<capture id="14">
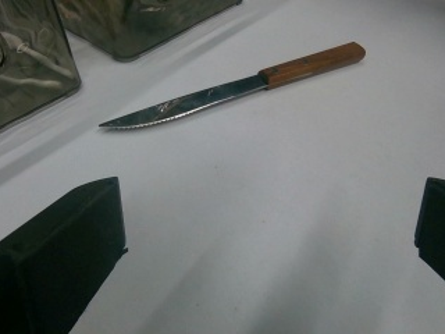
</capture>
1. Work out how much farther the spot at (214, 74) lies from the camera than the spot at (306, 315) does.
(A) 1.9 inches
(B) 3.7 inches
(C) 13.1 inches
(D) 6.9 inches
B
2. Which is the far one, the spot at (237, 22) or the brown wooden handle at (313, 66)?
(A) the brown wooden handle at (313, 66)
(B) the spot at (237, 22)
B
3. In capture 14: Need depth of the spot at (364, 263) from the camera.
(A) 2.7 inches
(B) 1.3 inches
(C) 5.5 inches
C
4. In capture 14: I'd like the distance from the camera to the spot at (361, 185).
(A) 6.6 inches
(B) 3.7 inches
A
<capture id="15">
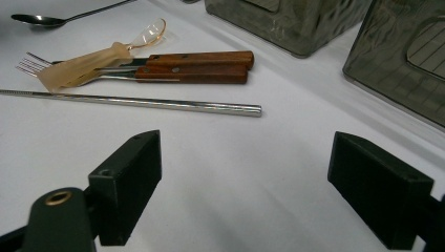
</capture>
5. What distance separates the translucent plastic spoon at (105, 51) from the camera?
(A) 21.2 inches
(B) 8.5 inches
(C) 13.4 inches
B
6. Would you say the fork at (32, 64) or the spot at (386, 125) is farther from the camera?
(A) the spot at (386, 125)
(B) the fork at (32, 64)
B
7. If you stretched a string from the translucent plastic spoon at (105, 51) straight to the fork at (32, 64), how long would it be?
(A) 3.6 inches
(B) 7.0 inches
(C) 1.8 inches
A
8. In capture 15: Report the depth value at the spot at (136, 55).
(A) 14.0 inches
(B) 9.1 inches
B
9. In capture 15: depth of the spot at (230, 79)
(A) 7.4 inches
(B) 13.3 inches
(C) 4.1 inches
A
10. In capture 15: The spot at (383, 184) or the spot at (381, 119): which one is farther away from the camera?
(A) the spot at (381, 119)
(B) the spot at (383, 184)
A
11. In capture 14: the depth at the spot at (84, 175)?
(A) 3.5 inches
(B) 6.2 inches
B
